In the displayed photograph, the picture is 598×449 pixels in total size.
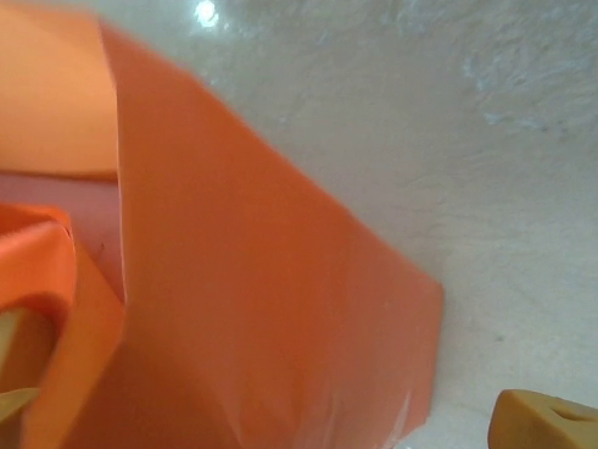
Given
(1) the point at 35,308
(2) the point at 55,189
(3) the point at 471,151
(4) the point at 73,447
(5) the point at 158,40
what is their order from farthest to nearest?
(5) the point at 158,40
(3) the point at 471,151
(2) the point at 55,189
(1) the point at 35,308
(4) the point at 73,447

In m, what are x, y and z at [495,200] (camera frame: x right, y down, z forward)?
(0.093, -0.011, 0.235)

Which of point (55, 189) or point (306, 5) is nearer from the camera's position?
point (55, 189)

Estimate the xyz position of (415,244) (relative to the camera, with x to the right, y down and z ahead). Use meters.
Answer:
(0.059, 0.010, 0.246)

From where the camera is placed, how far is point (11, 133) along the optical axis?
0.13 m

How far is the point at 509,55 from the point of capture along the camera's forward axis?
0.24 metres

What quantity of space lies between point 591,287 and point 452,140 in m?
0.09

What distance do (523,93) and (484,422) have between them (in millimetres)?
156

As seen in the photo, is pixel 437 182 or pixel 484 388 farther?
pixel 437 182

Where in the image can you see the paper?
[249,315]

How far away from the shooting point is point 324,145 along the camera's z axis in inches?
10.86

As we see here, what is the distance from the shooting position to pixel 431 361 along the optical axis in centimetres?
21.8

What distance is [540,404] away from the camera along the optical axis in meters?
0.08

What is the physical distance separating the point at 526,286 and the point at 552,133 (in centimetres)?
7.2

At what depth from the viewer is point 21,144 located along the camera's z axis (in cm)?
13.3

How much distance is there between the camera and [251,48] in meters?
0.31

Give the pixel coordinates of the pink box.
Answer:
(42, 211)

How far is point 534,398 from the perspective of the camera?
87 millimetres

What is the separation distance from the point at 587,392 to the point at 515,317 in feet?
0.13
